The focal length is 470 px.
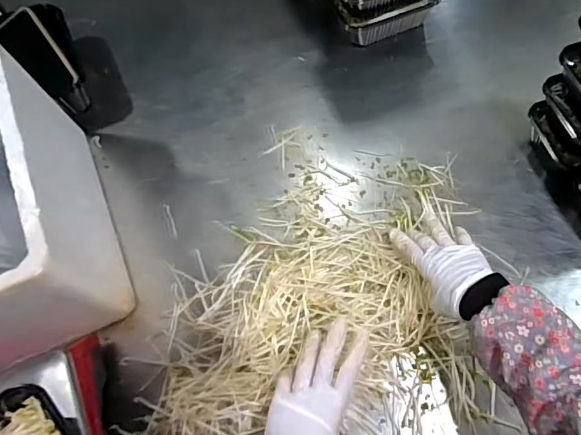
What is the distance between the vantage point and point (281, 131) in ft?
2.415

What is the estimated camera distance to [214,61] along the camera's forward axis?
2.621 ft

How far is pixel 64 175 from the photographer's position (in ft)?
1.992

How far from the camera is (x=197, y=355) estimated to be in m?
0.619

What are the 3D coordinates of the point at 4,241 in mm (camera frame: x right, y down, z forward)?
(-254, 19, 500)

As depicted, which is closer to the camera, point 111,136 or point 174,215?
point 174,215

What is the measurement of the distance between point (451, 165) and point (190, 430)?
0.487 m

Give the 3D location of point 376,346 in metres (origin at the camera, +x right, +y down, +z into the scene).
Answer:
(0.110, 0.160, 0.580)

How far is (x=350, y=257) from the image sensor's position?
24.97 inches

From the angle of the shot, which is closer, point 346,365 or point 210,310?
point 346,365

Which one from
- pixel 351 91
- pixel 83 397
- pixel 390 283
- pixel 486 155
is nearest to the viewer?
pixel 83 397

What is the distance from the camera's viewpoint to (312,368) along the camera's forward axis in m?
0.513

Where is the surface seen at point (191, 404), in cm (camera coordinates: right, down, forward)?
(-10.6, 21.6, 59.5)

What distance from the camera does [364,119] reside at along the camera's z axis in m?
0.735

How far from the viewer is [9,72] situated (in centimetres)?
58.7

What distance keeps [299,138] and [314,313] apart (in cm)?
27.1

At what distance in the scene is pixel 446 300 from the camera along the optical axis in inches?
19.67

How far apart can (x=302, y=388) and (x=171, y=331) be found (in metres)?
0.210

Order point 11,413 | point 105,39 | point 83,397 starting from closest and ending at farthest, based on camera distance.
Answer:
point 11,413
point 83,397
point 105,39

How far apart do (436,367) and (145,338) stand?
0.365 metres

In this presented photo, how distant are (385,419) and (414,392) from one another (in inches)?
1.84

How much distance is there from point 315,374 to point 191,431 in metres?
0.174

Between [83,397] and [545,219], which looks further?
[545,219]
